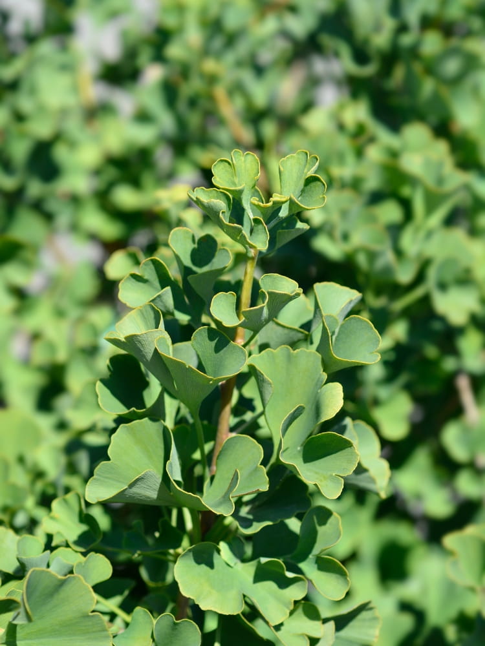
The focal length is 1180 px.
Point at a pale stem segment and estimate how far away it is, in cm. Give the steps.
Location: (231, 381)
Endpoints: (212, 474), (255, 249)
Apparent span = sqrt((255 - 212)^2 + (474 - 249)^2) = 229 px
Physical span: about 8.8 cm
Depth = focal length * physical span / apparent span = 1180 * 8.8 / 229 = 45.3 cm
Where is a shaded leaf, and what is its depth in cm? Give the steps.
Location: (238, 583)
Endpoints: (174, 568), (301, 597)
Apparent span = sqrt((301 - 174)^2 + (597 - 568)^2) = 130 px
Physical span: about 4.7 cm
Depth = focal length * physical span / apparent span = 1180 * 4.7 / 130 = 42.7 cm
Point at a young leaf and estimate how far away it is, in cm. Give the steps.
Location: (343, 329)
Endpoints: (326, 282), (356, 365)
Apparent span = sqrt((356 - 326)^2 + (365 - 282)^2) = 88 px
Physical span: about 3.3 cm
Depth = focal length * physical span / apparent span = 1180 * 3.3 / 88 = 44.2 cm
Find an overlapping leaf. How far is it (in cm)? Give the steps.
Location: (163, 471)
Endpoints: (96, 467), (266, 476)
Apparent span = sqrt((266 - 96)^2 + (476 - 467)^2) = 170 px
Physical span: about 6.1 cm
Depth = focal length * physical span / apparent span = 1180 * 6.1 / 170 = 42.3 cm
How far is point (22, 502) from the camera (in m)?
0.52
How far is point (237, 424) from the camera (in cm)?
47.7
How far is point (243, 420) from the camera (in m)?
0.47
